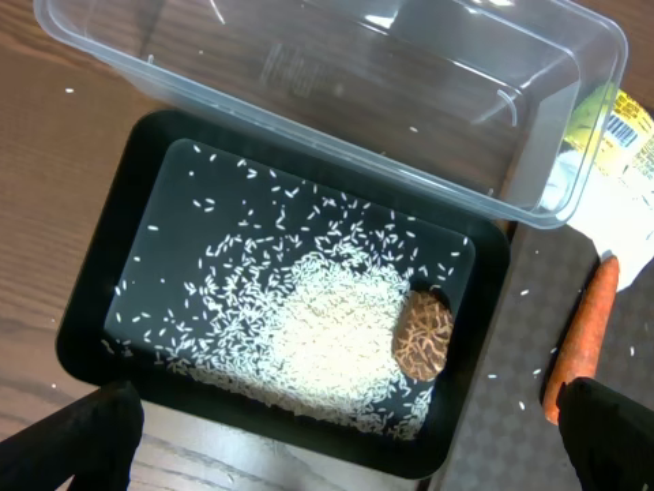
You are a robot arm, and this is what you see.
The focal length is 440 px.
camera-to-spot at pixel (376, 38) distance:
341 millimeters
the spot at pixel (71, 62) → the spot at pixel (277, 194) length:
180 millimeters
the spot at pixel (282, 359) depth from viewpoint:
331 millimeters
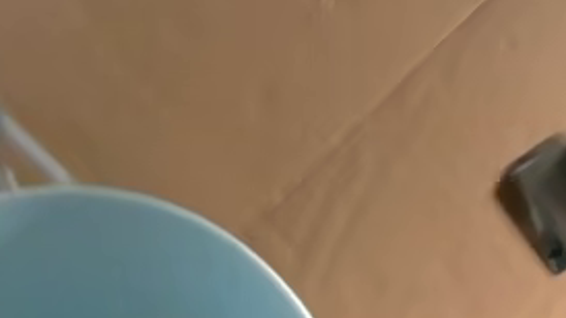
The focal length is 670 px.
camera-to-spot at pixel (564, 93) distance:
666 millimeters
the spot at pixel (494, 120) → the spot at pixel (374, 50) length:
143 millimeters
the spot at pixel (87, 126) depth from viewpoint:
727 millimeters
